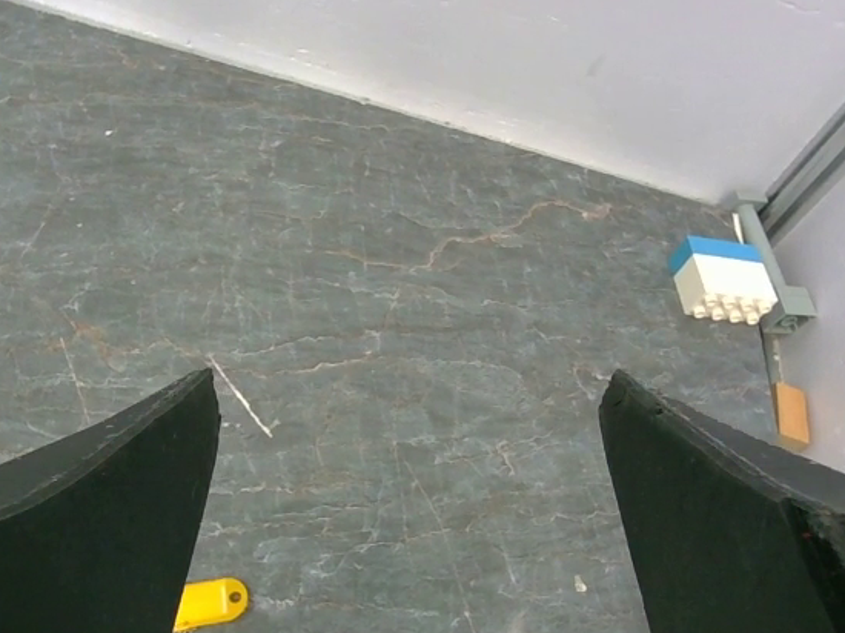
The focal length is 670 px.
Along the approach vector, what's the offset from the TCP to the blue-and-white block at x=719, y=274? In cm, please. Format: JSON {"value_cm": 26.6}
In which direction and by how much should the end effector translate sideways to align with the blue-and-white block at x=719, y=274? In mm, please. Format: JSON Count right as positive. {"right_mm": 239}
